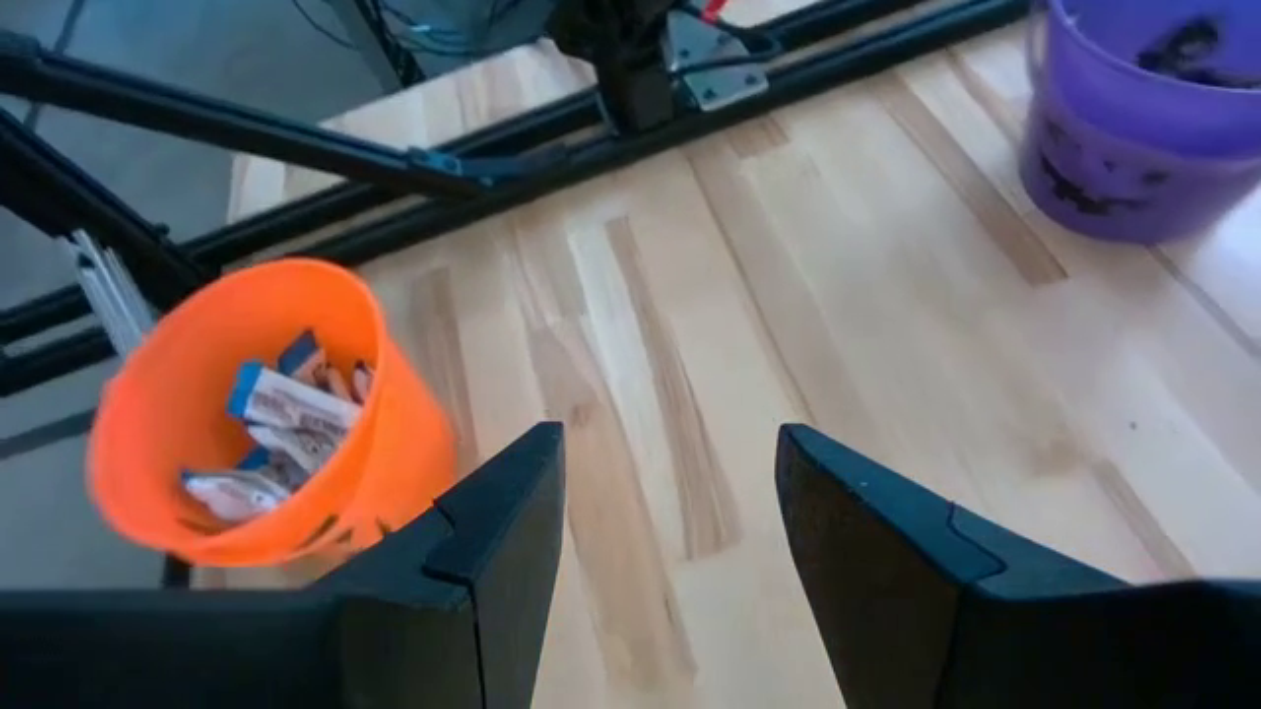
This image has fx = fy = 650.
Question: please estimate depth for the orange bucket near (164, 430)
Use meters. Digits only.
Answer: 0.322

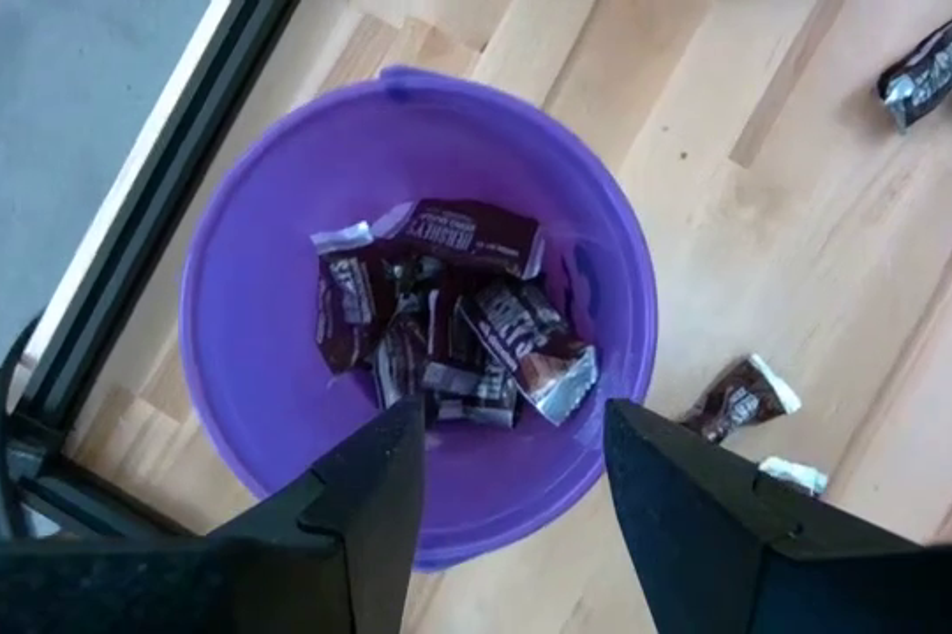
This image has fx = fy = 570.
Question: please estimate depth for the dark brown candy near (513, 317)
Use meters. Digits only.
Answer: 0.227

